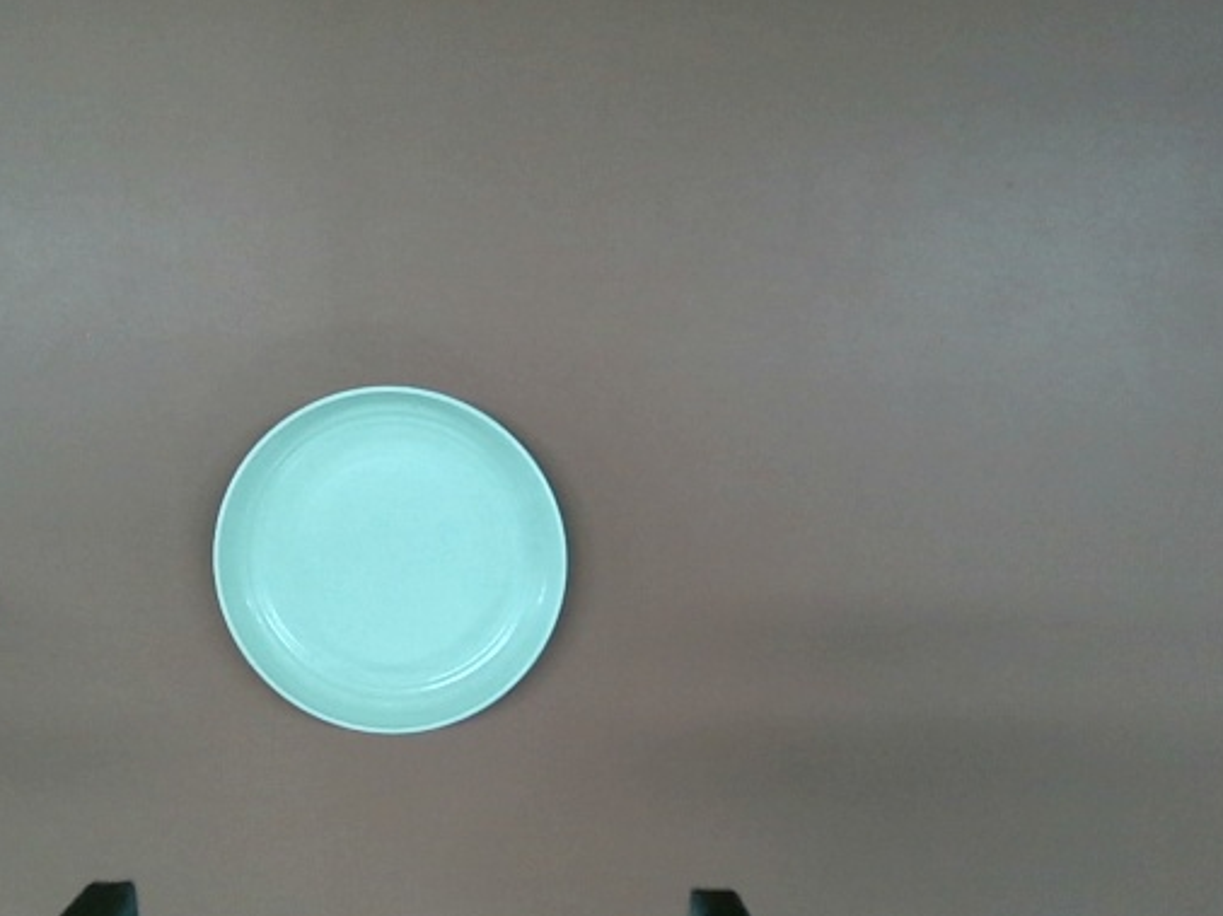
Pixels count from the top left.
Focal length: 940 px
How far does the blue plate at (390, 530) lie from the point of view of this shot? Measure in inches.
I'd say 21.5 in.
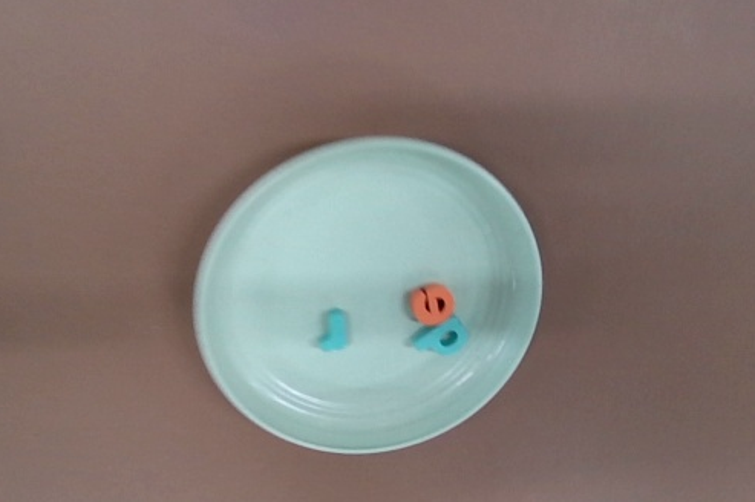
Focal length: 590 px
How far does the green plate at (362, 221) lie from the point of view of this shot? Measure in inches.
I'd say 13.2 in.
